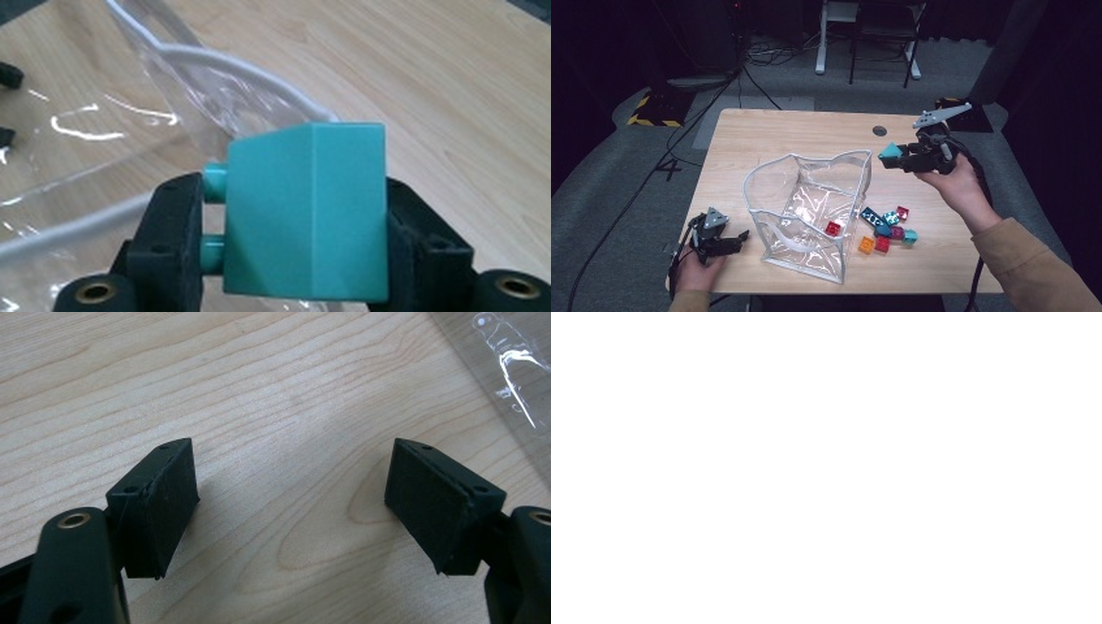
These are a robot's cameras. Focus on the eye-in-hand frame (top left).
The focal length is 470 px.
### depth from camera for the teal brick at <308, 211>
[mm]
roughly 86 millimeters

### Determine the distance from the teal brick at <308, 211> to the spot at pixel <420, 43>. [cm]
roughly 41.6 centimeters

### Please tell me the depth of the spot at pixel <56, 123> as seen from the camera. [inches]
roughly 16.9 inches

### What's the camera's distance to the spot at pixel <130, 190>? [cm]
roughly 38.7 centimeters

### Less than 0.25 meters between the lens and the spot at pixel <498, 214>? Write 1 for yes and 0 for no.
0

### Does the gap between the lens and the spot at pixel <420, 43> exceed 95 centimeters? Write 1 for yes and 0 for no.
0

